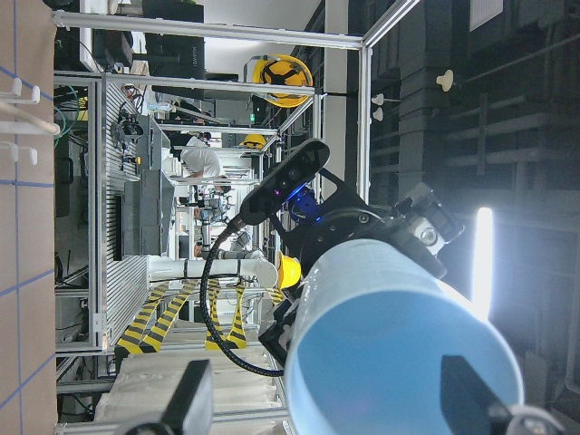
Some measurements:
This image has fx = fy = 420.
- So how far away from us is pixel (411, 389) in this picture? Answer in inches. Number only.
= 7
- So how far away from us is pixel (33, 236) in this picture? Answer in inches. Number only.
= 42
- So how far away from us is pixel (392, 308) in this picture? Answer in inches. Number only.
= 7
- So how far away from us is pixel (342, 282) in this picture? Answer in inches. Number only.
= 7
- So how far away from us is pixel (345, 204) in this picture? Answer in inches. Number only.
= 12
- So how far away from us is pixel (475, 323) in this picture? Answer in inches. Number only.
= 6
